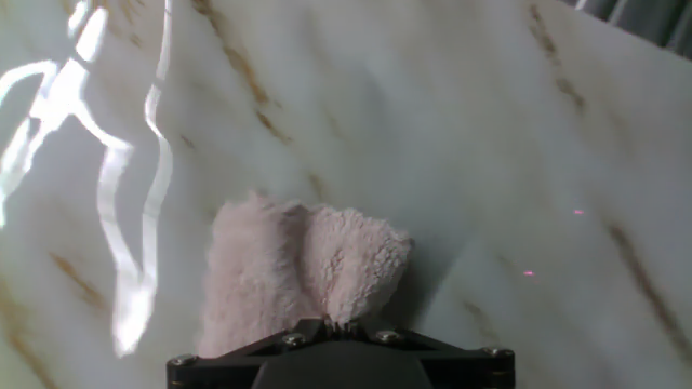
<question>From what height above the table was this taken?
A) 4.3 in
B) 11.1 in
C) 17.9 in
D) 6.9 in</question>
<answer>B)</answer>
